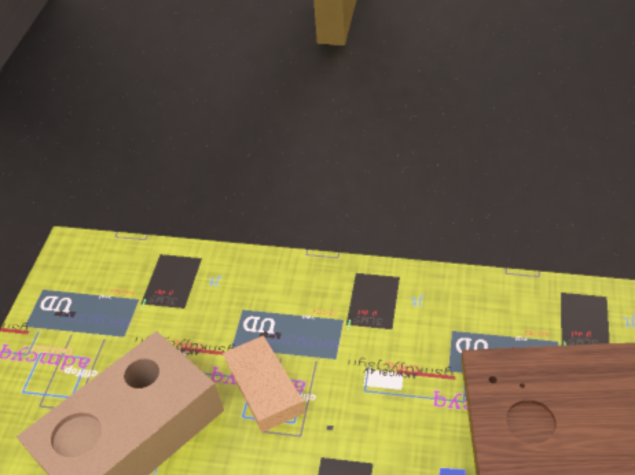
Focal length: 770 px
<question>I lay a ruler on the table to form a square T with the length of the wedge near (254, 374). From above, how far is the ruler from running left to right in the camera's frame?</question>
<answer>21°</answer>
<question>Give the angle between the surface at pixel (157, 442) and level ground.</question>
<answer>90°</answer>
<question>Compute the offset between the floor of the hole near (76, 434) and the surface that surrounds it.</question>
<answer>6 millimetres</answer>
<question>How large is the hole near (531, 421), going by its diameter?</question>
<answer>41 millimetres</answer>
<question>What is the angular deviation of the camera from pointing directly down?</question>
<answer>42°</answer>
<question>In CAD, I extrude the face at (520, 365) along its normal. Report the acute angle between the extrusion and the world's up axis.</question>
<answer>0°</answer>
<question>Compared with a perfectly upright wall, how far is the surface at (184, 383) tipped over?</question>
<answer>90°</answer>
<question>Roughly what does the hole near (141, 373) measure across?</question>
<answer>29 millimetres</answer>
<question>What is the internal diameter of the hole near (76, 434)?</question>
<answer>39 millimetres</answer>
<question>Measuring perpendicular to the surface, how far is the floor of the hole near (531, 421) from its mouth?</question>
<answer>5 millimetres</answer>
